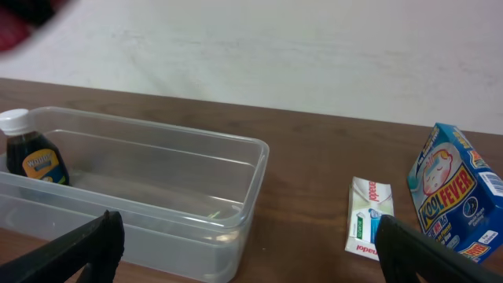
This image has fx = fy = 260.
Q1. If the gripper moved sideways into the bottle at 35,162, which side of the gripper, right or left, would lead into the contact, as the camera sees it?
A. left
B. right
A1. A

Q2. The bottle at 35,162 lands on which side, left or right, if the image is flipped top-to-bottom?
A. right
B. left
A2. B

